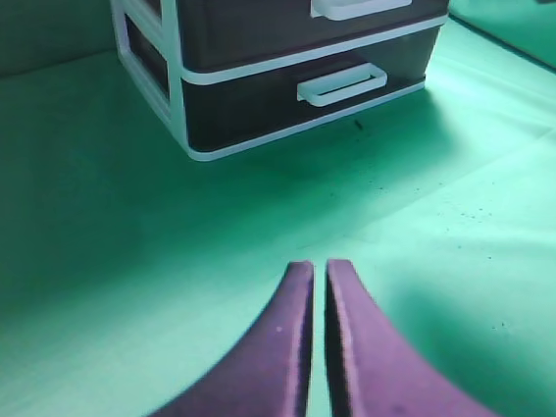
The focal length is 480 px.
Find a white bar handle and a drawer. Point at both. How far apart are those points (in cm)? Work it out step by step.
White bar handle: at (329, 88), depth: about 50.4 cm
Drawer: at (249, 20), depth: about 41.0 cm
Offset across the image: about 8.3 cm
Depth offset = 50.4 - 41.0 = 9.4 cm
Total distance = sqrt(offset across the image^2 + depth offset^2) = sqrt(8.3^2 + 9.4^2) = 12.5 cm
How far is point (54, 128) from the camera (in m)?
0.50
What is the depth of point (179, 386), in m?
0.33
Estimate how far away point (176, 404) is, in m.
0.06
